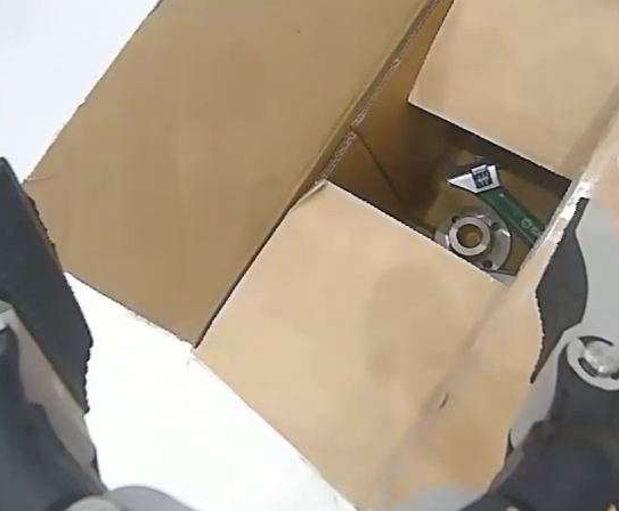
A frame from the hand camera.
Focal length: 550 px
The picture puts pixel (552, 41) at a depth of 0.288 m.
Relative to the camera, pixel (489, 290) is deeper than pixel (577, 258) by 0.145 m.
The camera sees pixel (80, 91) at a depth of 1.517 m.
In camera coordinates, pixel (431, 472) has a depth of 0.247 m.
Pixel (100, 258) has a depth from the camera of 0.288 m.
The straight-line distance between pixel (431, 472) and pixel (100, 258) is 0.190 m.
